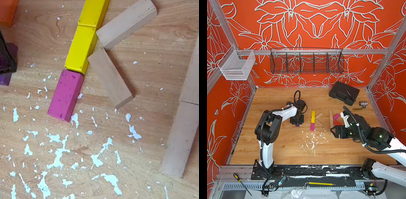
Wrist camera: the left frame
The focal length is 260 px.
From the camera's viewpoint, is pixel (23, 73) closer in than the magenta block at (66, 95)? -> no
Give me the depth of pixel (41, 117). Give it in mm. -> 355
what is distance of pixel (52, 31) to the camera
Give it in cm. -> 39.5
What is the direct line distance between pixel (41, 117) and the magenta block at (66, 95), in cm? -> 5.2
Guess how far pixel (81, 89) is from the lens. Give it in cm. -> 34.9
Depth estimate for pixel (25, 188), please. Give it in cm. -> 32.9
